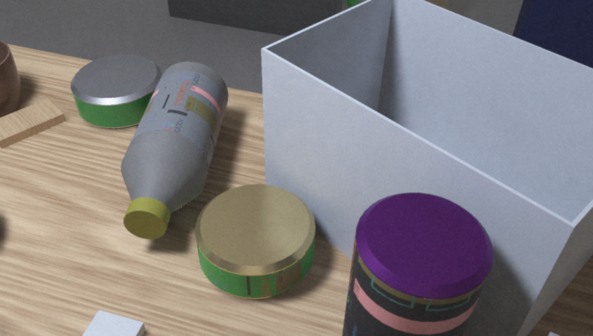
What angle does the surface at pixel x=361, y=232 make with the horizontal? 44 deg
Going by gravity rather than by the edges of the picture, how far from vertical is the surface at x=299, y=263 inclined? 1 deg
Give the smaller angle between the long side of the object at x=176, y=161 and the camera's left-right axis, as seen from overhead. 86 deg
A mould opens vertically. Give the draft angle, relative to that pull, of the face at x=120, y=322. 90 deg
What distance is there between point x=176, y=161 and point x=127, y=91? 13.8cm
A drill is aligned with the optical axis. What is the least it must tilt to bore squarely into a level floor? 48 deg
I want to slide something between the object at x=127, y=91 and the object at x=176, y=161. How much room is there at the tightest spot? 0.7cm
